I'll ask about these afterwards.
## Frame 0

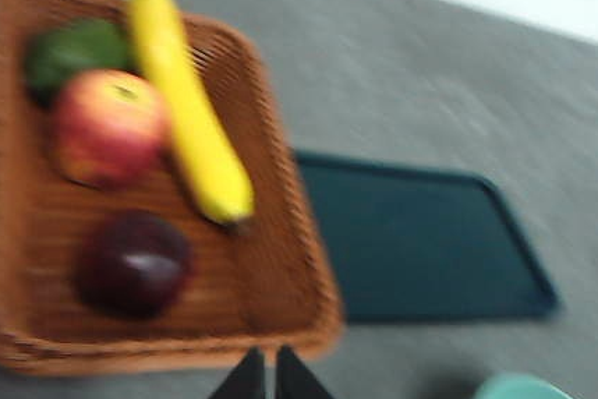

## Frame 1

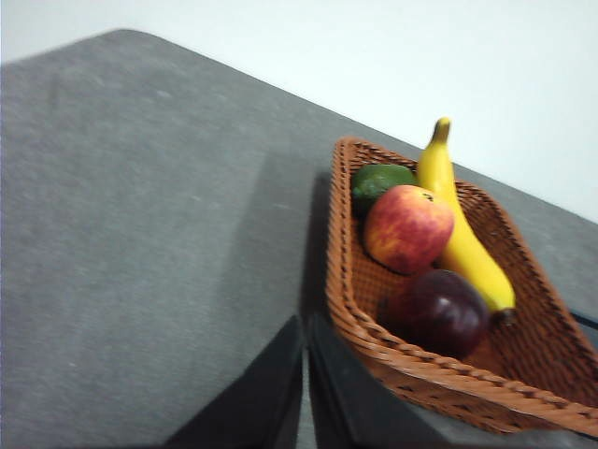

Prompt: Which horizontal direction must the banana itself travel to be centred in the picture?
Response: left

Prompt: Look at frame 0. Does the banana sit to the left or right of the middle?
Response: left

